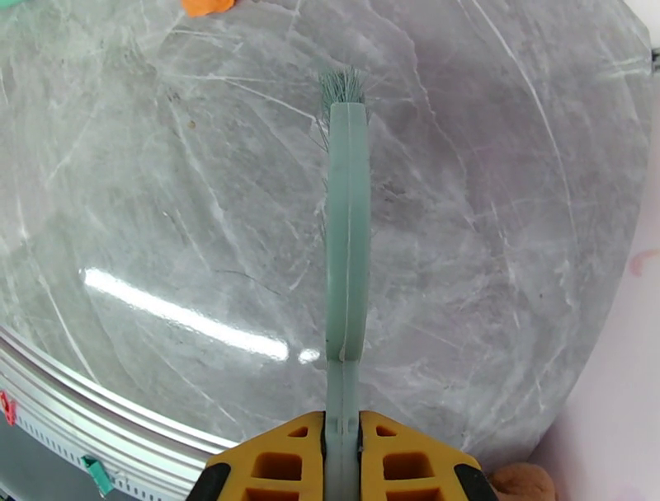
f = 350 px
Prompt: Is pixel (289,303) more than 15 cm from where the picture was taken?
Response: yes

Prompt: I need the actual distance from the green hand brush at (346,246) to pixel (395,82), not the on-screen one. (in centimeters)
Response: 21.6 cm

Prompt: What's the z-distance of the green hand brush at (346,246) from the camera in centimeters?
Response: 7.4 cm

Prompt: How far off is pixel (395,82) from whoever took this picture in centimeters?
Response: 24.2 cm

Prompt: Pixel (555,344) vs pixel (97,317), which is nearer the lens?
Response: pixel (97,317)

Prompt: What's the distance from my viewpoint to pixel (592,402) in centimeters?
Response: 33.4 cm

